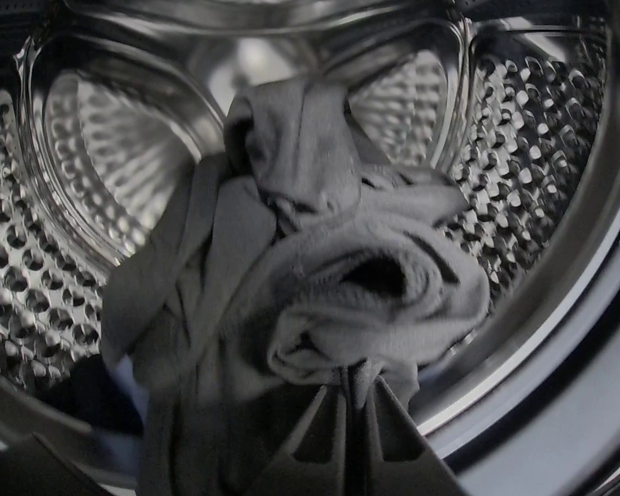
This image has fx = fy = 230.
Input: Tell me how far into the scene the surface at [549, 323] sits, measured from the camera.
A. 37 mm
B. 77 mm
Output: B
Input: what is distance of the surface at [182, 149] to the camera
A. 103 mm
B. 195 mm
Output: B
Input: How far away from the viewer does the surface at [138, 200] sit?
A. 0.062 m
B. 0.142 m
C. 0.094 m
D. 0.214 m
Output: D
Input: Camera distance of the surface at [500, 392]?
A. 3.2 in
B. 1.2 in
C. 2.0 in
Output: A
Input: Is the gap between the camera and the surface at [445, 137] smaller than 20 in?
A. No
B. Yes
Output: B
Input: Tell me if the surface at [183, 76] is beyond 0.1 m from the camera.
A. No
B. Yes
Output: B
